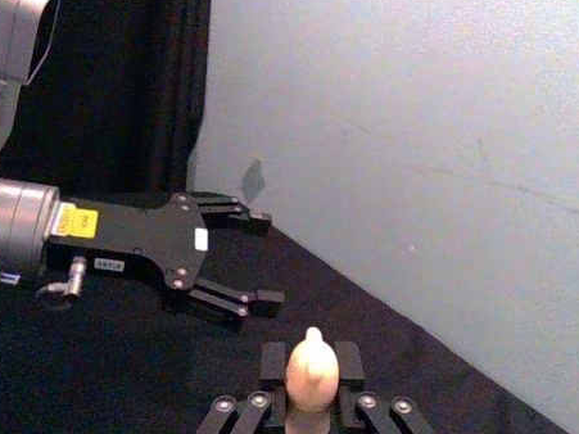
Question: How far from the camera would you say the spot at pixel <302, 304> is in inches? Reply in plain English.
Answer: From the viewpoint of this photo, the spot at pixel <302, 304> is 21.9 in away.

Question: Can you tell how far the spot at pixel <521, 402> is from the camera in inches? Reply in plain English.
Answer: Seen from the camera, the spot at pixel <521, 402> lies at a depth of 17.6 in.

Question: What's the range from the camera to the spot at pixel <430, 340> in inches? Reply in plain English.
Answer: In this image, the depth of the spot at pixel <430, 340> is roughly 20.4 in.

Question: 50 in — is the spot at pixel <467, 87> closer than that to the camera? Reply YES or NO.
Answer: YES.

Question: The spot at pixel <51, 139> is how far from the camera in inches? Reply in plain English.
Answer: In camera coordinates, the spot at pixel <51, 139> has a depth of 33.4 in.

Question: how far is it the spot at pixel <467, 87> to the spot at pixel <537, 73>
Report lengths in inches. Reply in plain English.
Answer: The spot at pixel <467, 87> and the spot at pixel <537, 73> are 2.7 in apart.

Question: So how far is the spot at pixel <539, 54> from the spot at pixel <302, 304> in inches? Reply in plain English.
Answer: From the spot at pixel <539, 54> to the spot at pixel <302, 304> it is 13.2 in.

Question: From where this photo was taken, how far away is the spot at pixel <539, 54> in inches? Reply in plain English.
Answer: From the lens, the spot at pixel <539, 54> is about 16.8 in away.

